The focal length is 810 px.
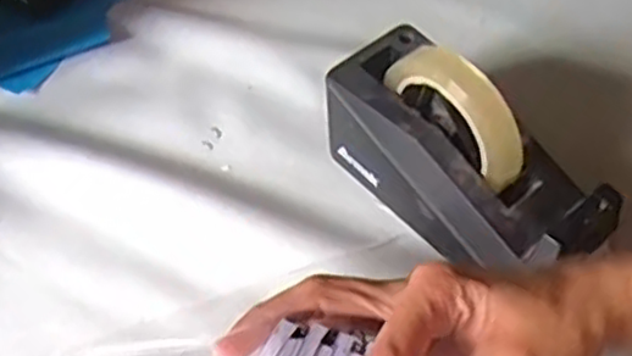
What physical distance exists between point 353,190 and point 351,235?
0.152ft

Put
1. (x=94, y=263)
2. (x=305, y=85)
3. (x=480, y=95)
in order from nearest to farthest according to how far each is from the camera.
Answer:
(x=480, y=95) → (x=94, y=263) → (x=305, y=85)

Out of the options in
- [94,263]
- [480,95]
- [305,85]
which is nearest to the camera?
[480,95]

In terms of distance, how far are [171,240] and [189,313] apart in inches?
2.31

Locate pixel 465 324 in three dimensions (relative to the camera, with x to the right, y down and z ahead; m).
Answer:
(0.055, 0.054, 0.297)

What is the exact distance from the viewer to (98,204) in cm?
58.9

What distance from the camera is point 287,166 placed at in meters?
0.599

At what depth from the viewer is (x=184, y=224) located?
57.3 centimetres

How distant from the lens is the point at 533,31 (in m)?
0.675

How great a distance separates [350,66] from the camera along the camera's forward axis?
1.753ft

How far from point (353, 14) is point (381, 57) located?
6.39 inches

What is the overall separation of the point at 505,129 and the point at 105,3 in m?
0.387

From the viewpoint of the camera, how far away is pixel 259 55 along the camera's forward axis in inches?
26.27

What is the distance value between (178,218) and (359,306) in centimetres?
28.4

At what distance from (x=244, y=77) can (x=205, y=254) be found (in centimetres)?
16.6

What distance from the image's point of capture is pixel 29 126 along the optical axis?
63.0cm

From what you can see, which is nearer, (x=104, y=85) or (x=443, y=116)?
(x=443, y=116)

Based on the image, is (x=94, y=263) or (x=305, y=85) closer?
(x=94, y=263)

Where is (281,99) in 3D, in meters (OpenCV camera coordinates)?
(-0.027, -0.062, 0.639)

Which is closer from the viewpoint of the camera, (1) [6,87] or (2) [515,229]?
(2) [515,229]

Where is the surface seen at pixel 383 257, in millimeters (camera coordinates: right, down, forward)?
(45, 53, 533)

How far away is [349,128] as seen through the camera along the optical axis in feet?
1.786

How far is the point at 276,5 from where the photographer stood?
71.4 cm
